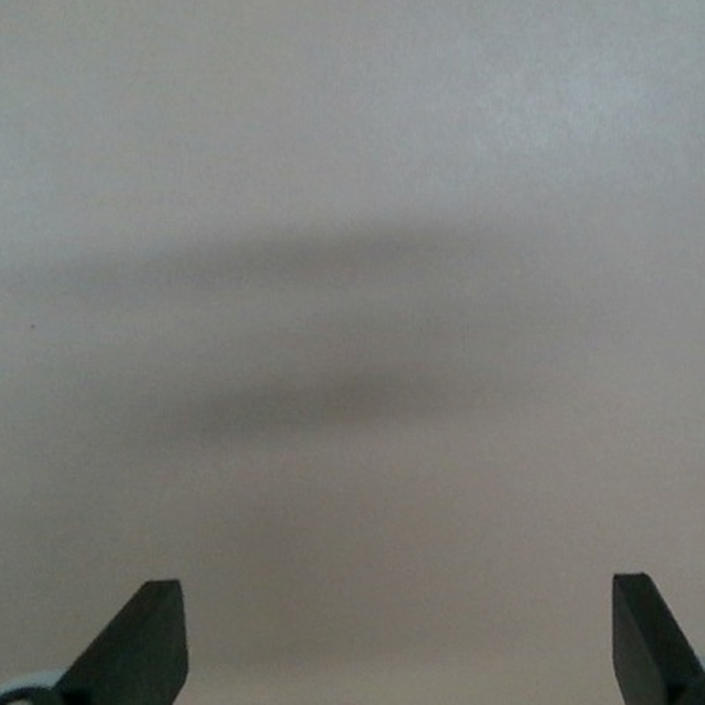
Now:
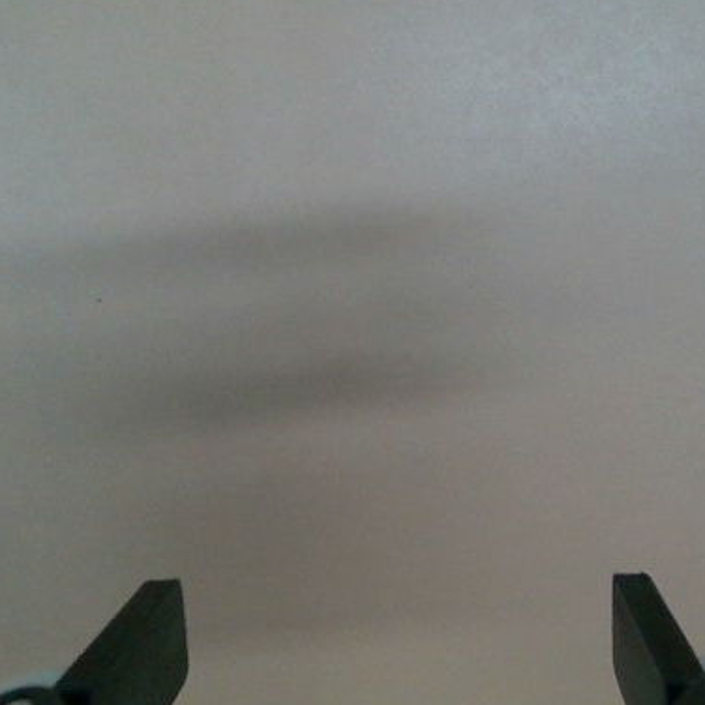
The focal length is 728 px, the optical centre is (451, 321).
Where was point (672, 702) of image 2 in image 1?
on the gripper
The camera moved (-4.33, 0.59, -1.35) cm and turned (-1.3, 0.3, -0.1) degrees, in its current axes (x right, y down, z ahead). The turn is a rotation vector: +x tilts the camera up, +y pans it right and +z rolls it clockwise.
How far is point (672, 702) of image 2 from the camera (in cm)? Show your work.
Same point in image 1: it moves with the camera, so can't triangulate
Depth: about 11.3 cm
